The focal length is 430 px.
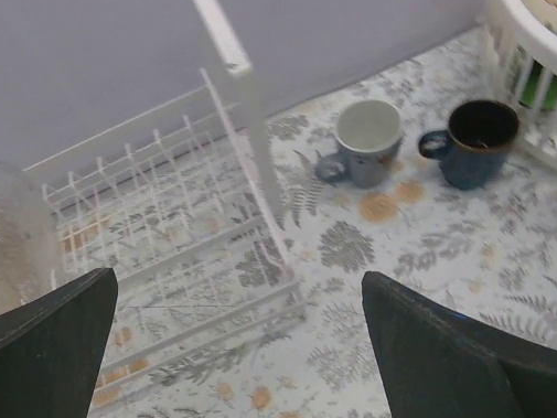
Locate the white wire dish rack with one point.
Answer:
(174, 207)

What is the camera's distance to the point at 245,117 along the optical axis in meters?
0.303

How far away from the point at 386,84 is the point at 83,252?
0.451 meters

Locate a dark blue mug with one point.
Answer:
(477, 141)

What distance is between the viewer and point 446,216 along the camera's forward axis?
0.475m

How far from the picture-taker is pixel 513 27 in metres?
0.391

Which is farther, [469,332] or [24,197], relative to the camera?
[24,197]

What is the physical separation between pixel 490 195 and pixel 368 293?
388 mm

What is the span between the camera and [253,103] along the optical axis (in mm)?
294

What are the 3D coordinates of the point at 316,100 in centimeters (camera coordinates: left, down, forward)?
(-4.9, -14.4, 59.3)

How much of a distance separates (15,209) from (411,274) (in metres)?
0.404

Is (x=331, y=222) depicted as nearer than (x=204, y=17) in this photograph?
No

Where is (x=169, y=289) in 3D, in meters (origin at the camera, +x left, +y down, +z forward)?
(0.126, 0.093, 0.488)

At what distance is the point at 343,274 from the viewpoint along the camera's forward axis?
46.2cm

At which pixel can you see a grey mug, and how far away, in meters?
[366, 141], 0.462 meters

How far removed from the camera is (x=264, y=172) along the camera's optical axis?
1.200 ft

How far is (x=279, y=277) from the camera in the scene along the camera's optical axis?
473 mm

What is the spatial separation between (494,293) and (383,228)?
0.123m

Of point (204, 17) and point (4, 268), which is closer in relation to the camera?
point (204, 17)

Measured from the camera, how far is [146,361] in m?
0.450
